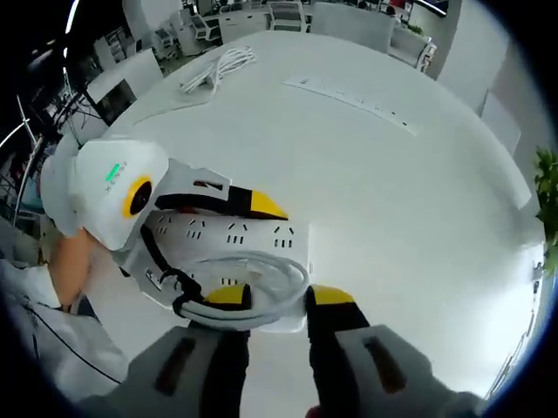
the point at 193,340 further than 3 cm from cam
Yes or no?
Yes

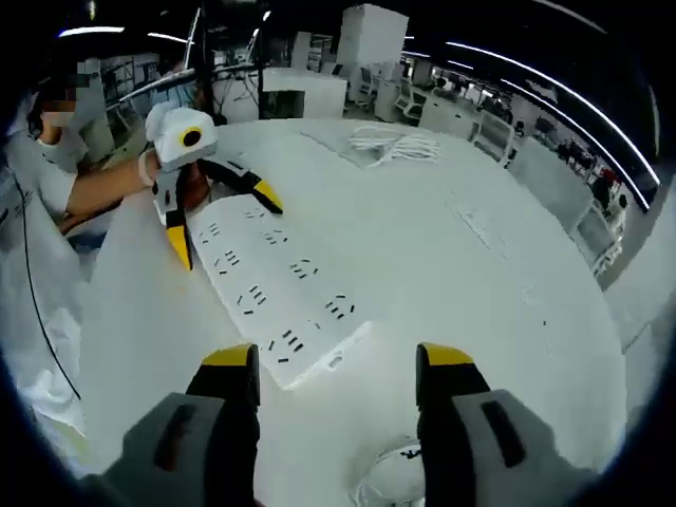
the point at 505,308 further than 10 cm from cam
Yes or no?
Yes

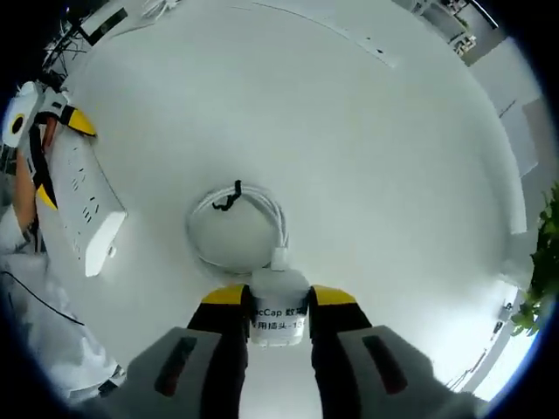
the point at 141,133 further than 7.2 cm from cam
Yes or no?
Yes

